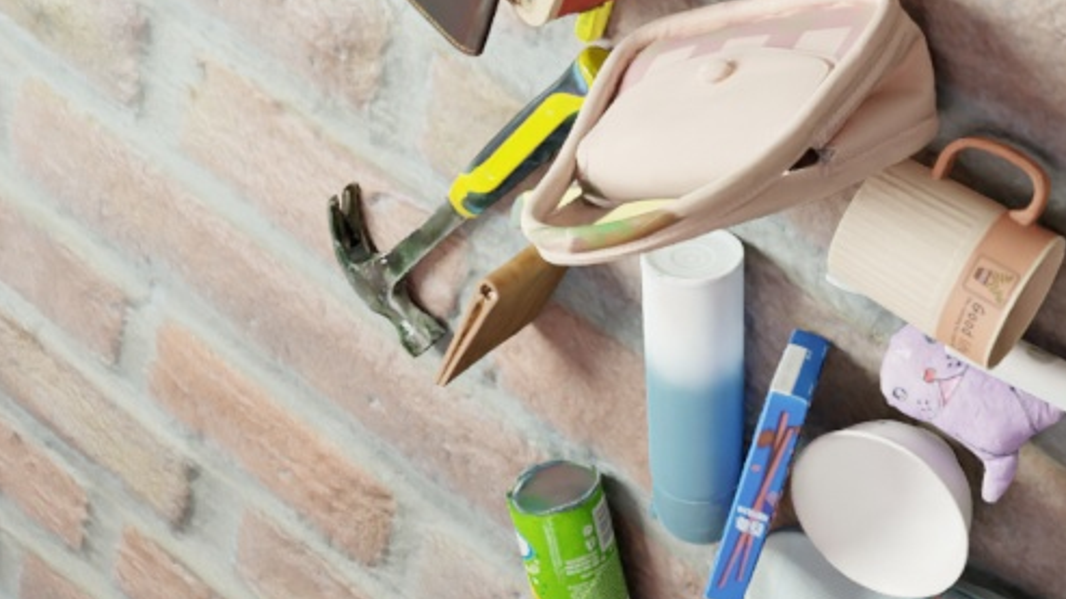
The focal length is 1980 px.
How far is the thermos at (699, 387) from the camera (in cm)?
127.1
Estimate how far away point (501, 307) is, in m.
1.291
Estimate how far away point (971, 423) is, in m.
1.139
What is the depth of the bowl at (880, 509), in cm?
120.8
